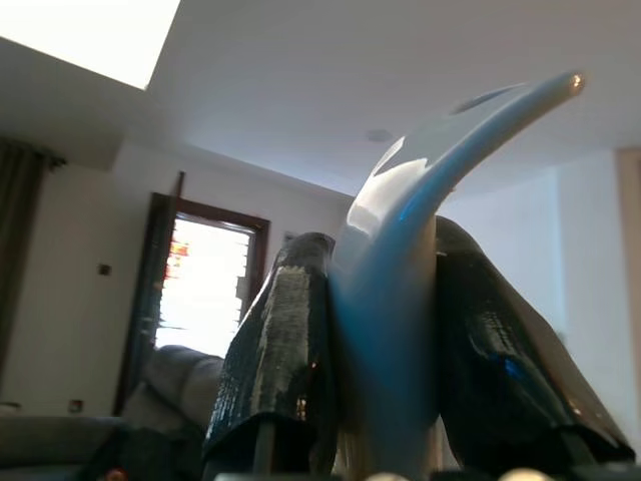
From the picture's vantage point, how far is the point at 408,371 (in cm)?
6.7

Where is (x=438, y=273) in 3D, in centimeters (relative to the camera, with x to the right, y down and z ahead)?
(2.0, 0.6, 6.8)

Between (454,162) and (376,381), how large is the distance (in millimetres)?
37

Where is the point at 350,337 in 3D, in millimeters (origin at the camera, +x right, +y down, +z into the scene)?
(5, 17, 67)

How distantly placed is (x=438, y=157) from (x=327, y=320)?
1.21 inches

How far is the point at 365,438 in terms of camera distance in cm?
7.2

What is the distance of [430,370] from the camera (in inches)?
2.65

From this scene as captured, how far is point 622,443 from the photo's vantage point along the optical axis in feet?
0.227

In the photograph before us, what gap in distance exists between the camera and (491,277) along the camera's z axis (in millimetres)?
66

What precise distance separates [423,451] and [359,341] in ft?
0.083

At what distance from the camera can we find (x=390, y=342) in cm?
6.5

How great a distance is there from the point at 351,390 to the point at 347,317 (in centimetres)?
1.4

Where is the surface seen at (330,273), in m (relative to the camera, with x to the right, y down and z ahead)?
(0.002, 0.006, 0.070)

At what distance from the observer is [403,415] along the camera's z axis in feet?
0.229

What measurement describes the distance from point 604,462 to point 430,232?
48mm

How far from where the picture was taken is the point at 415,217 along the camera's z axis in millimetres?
61

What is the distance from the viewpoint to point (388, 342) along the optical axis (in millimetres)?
65
